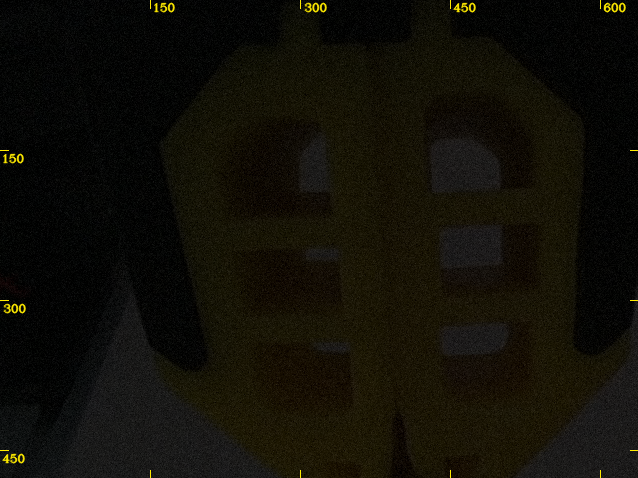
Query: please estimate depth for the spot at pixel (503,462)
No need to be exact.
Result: The depth is 0.09 m.
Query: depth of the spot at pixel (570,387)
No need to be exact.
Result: Somewhere near 0.08 m.
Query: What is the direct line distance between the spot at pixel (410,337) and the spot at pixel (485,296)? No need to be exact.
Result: Roughly 0.01 m.
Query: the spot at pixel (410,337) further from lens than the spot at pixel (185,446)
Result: No
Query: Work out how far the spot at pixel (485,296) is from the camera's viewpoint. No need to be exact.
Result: It's 0.08 m away.
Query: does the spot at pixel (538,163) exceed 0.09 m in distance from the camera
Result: No
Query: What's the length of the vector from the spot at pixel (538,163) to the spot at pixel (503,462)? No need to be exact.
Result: Around 0.04 m, point to point.
